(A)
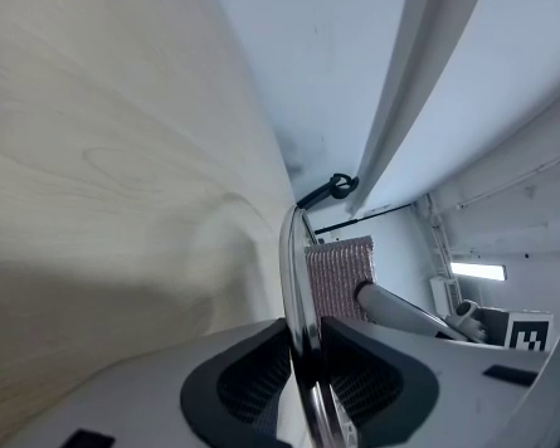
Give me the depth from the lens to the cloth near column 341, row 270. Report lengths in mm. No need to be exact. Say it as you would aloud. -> One hundred sixty-eight millimetres.
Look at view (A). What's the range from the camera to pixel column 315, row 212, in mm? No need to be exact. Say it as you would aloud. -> Three thousand one hundred fifty-four millimetres.
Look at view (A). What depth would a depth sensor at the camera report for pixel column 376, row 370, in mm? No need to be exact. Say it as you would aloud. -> Fifty-nine millimetres.
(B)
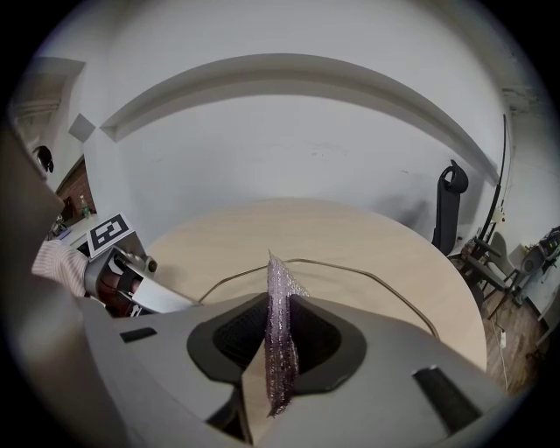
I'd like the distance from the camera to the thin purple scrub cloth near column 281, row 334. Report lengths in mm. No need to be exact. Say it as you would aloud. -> Eighty-nine millimetres.
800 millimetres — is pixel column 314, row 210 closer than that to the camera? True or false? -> True.
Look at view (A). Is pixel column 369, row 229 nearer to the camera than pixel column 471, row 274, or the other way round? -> Pixel column 471, row 274.
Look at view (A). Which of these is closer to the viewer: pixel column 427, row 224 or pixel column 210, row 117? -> Pixel column 210, row 117.
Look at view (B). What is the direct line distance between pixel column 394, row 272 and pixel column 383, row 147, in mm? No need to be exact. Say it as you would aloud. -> Eight hundred seven millimetres.
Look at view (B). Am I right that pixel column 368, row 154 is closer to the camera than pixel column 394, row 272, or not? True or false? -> False.
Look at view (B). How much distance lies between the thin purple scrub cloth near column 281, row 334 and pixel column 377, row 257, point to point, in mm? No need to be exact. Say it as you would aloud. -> Three hundred thirty millimetres.
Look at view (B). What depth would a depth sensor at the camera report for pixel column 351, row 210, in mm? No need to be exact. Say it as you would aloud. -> Six hundred seventeen millimetres.
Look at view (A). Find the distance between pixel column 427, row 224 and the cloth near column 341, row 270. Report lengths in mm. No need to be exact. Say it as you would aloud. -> Four thousand four hundred seventeen millimetres.
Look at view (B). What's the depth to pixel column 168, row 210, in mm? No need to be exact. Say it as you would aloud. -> Eight hundred twenty-four millimetres.
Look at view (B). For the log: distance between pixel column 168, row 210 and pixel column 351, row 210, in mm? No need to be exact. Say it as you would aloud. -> One thousand two hundred twenty-three millimetres.
